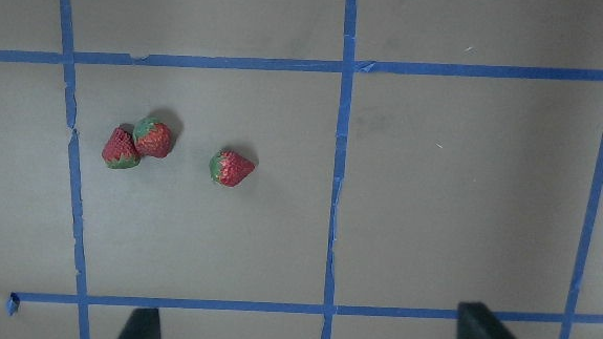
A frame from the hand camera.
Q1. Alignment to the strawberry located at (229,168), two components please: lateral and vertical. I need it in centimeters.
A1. Left by 5 centimeters, up by 1 centimeter

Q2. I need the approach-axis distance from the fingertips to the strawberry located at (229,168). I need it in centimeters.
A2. 26 centimeters

